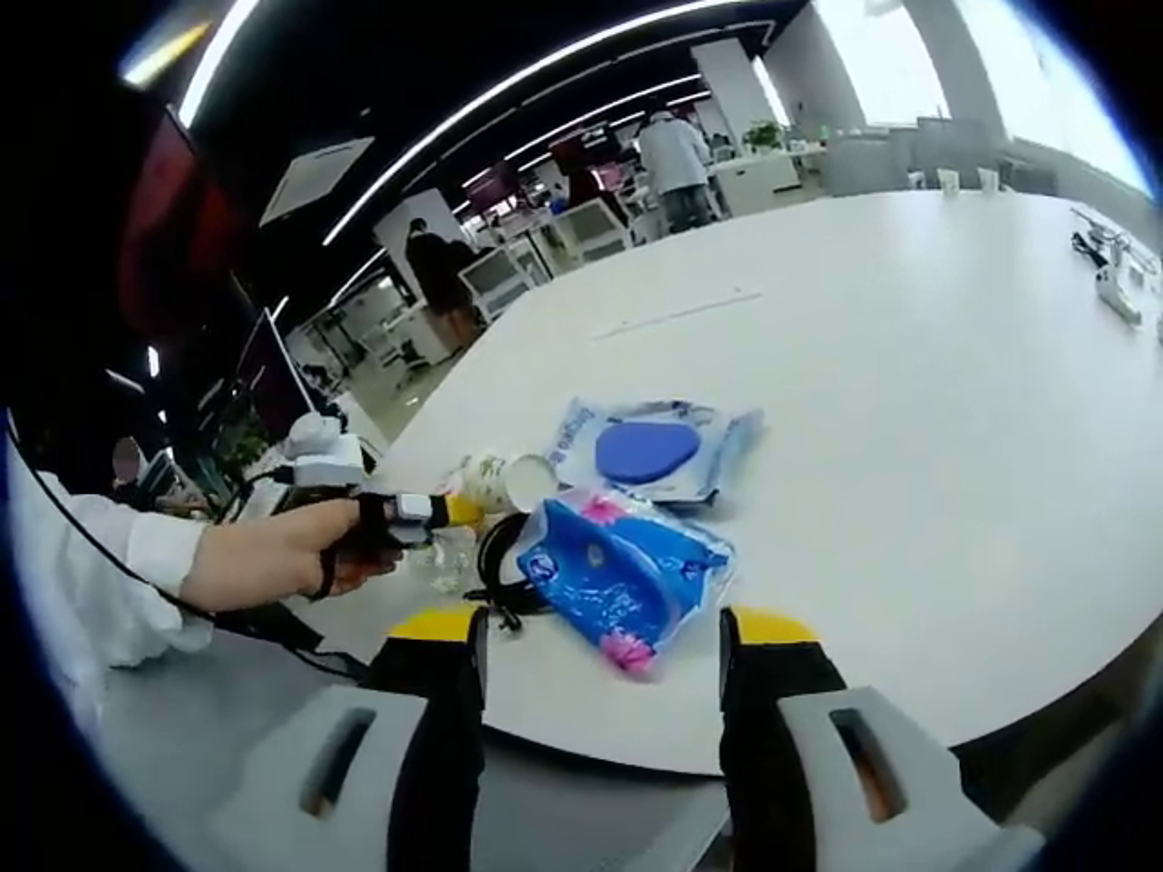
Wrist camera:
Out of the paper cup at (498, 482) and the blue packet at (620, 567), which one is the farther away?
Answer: the paper cup
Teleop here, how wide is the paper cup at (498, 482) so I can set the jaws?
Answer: ~48 millimeters
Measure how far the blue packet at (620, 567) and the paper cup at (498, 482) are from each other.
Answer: ~135 millimeters
